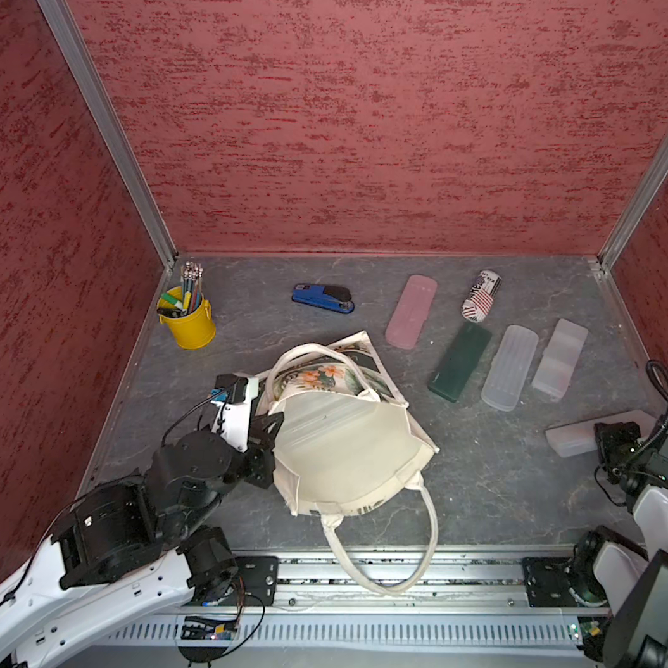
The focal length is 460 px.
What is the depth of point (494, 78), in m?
0.889
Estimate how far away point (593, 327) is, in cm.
109.6
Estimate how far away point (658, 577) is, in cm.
43.6
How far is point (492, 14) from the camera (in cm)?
80.0
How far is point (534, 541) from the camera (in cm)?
80.3
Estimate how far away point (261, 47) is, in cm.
84.6
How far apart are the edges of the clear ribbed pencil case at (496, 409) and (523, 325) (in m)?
0.221
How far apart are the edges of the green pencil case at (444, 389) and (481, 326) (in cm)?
18.4
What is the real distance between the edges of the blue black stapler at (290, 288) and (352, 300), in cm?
15.8
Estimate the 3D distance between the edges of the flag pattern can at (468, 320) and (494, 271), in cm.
15.8
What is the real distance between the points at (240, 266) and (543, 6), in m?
0.870
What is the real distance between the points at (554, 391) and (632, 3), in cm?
73.2
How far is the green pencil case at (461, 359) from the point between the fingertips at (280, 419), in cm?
49.9
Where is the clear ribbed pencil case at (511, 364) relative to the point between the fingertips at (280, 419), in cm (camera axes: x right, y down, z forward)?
44.5, -3.1, 34.8
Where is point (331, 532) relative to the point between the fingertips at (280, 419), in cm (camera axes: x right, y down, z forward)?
7.1, 18.3, 3.6
